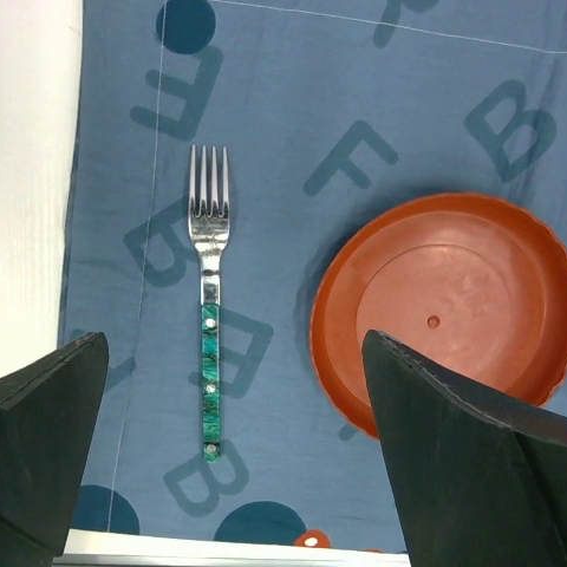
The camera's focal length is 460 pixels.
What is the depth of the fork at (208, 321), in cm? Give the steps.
True size: about 19.6 cm
Edges: (208, 174), (208, 461)
Size in the image = 461 - 174 = 287 px
Distance from the camera = focal length * true size / size in the image = 460 * 19.6 / 287 = 31.4 cm
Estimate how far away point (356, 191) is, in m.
0.30
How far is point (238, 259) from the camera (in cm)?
30.0
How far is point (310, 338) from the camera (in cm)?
29.7
